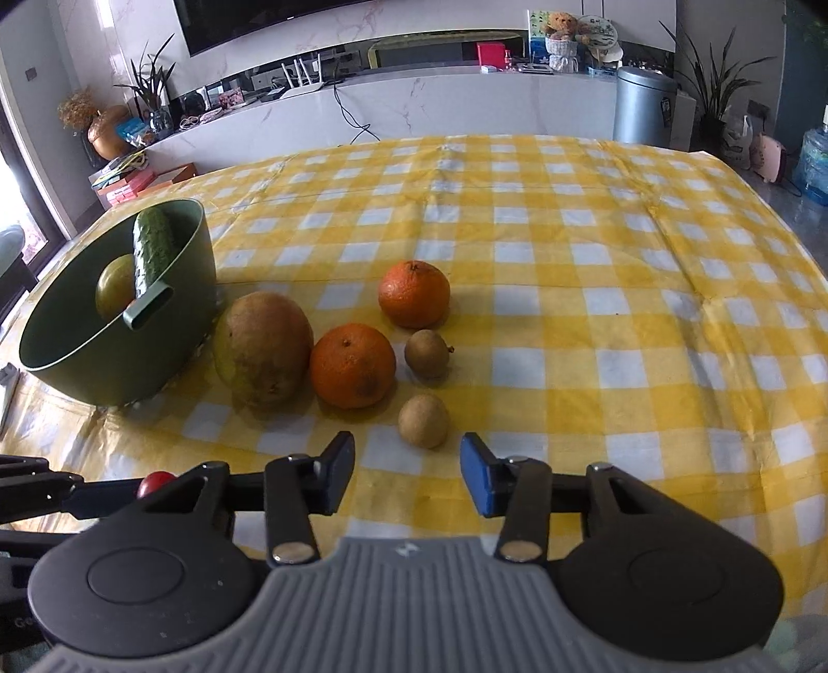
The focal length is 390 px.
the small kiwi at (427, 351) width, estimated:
3 centimetres.
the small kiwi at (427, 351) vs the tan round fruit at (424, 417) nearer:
The tan round fruit.
